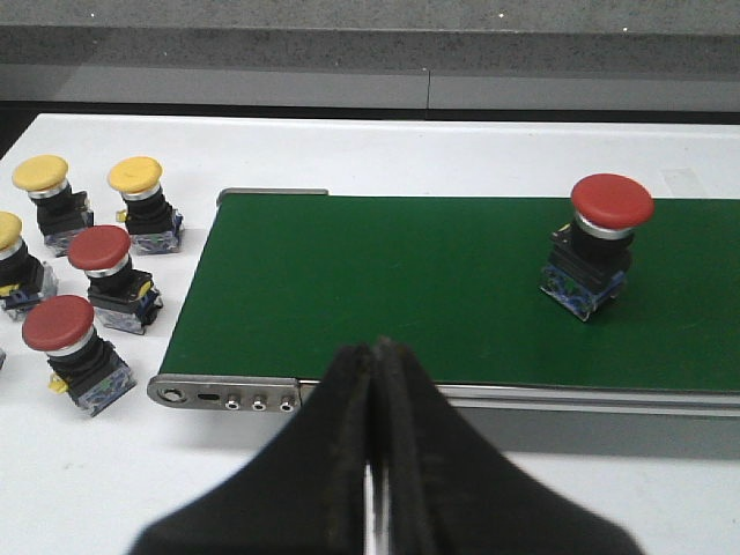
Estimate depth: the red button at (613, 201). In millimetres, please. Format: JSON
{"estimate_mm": 281}
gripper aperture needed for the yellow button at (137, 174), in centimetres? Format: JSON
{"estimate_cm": 3.6}
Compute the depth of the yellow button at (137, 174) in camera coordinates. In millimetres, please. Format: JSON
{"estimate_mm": 412}
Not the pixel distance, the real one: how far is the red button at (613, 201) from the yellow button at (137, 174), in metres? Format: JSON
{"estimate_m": 0.318}
